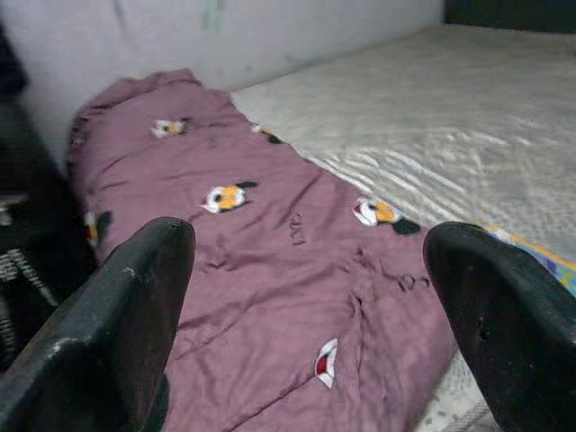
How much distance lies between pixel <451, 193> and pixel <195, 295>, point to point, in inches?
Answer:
approximately 19.9 in
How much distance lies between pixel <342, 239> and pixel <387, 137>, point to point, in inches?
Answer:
approximately 16.0 in
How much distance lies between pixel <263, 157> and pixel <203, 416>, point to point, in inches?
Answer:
approximately 23.4 in
